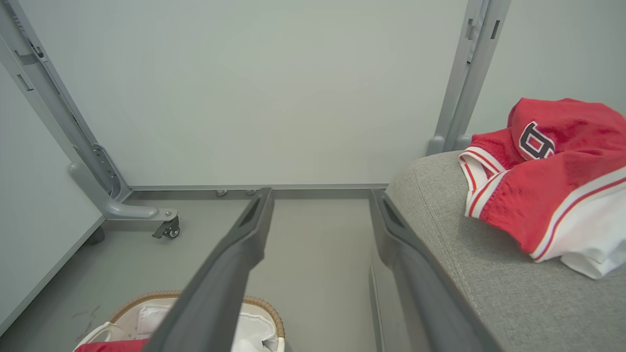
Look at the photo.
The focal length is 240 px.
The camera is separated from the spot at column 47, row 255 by 52.3 cm.
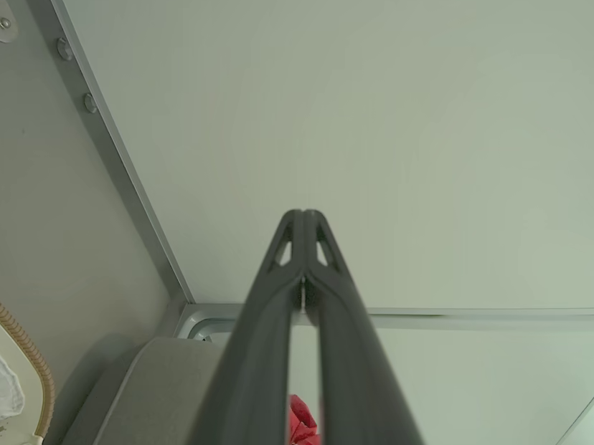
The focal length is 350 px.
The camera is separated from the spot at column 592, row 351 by 86.9 cm.
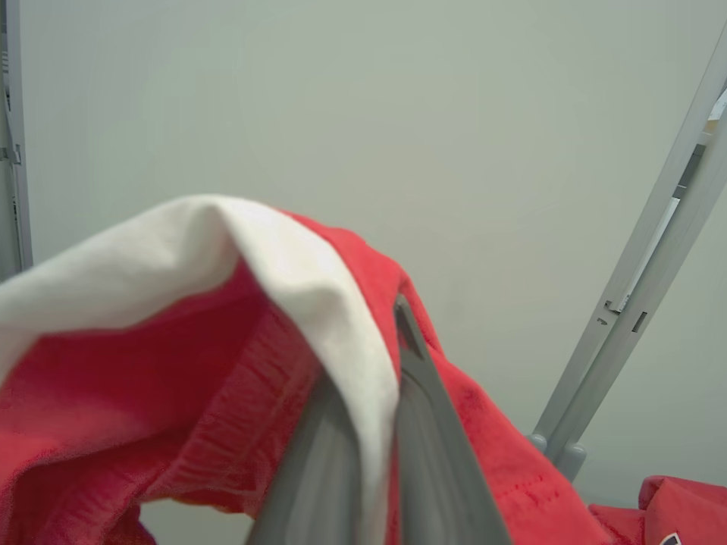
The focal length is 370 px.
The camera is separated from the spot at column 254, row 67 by 50.7 cm.
